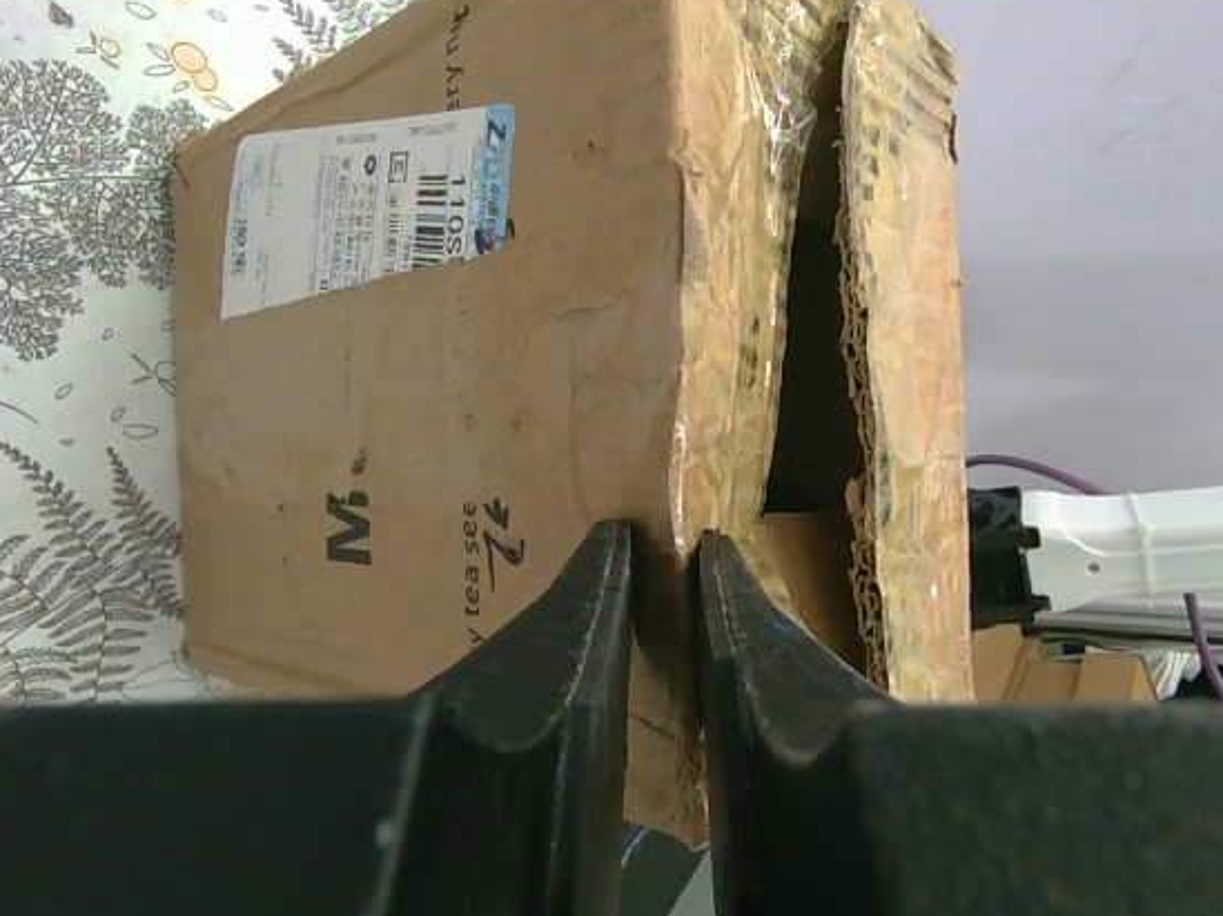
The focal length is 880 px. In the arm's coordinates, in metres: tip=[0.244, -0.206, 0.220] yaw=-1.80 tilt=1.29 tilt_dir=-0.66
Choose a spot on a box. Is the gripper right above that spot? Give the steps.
Box: at (591, 141)
Going straight down, the gripper lands at: (469, 552)
Gap right in the image: about -0.021 m (measured parallel to the ground, though from here the point appears right of the landing spot)
Gap up in the image: about 0.066 m
Image right, in the arm's axes = (cos(yaw), sin(yaw)) = (cos(-1.80), sin(-1.80)) = (-0.227, -0.974)
Image up, in the arm's axes = (-sin(yaw), cos(yaw)) = (0.974, -0.227)
Move = gap right * image right + gap up * image up = -0.021 * (-0.227, -0.974) + 0.066 * (0.974, -0.227) = (0.069, 0.005) m
Goal = tip + move = (0.244, -0.206) + (0.069, 0.005) = (0.313, -0.201) m
Length of the move = sqrt(0.069^2 + 0.005^2) = 0.069 m
Lined up (within 0.02 m)? 0.069 >= 0.02, so no
